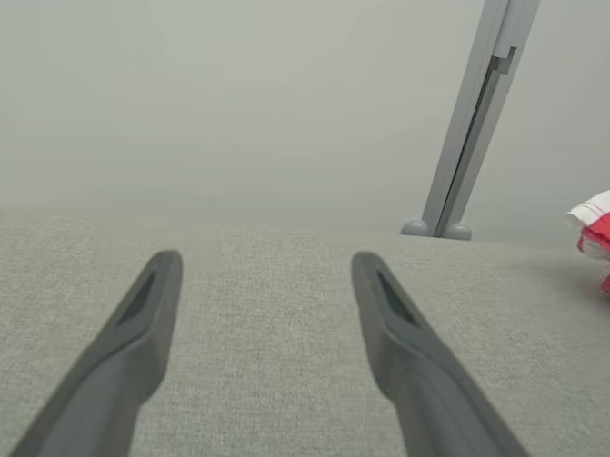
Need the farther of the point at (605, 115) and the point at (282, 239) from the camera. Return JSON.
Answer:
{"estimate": "point at (605, 115)"}
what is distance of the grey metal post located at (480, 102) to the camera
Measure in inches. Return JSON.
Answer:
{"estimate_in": 25.7}
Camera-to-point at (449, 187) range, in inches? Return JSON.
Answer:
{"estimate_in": 27.8}
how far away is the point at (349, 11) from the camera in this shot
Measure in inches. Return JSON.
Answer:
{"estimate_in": 22.5}
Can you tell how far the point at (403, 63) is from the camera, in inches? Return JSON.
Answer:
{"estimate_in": 23.9}
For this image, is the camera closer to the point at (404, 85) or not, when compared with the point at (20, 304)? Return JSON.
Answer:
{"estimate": false}
